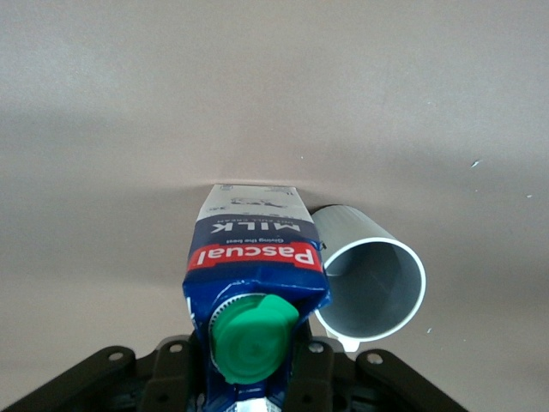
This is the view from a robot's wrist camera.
Query: To pick up the green cap, how wide is it across? A rough figure will do.
Result: 3 centimetres.
Query: How far is the green cap from me, looking through this camera? A rough figure will do.
Result: 12 centimetres.
